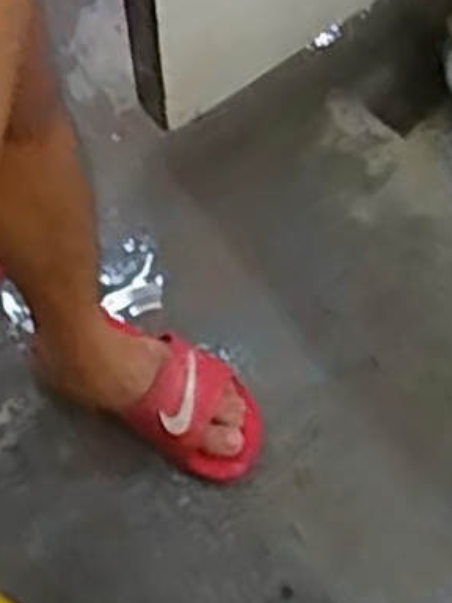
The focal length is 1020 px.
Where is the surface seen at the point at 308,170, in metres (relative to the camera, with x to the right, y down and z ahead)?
(0.100, -0.159, 1.228)

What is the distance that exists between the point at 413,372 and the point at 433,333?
0.170ft

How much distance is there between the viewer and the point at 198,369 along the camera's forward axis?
1080 millimetres

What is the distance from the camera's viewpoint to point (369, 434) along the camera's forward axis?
1.120m

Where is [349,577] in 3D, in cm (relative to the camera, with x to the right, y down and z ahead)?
(12.4, 27.0, 104.9)

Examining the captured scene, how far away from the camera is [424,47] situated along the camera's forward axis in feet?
4.045

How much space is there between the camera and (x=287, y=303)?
117.5 cm

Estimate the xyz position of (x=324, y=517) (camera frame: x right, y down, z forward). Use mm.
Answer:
(102, 218, 1078)

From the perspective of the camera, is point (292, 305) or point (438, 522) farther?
point (292, 305)

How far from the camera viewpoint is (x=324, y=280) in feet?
3.905

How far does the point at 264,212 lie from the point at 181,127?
140 millimetres

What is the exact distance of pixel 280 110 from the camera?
4.068 feet

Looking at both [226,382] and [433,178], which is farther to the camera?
[433,178]

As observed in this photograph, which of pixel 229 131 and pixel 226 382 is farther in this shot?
pixel 229 131

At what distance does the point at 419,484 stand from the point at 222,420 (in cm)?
22.0

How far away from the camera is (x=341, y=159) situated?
1.227 metres

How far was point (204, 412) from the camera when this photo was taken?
1064 mm

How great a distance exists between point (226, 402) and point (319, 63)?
448mm

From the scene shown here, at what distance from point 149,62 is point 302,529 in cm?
51.2

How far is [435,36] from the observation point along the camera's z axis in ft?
4.041

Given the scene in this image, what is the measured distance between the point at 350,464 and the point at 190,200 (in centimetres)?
35.1
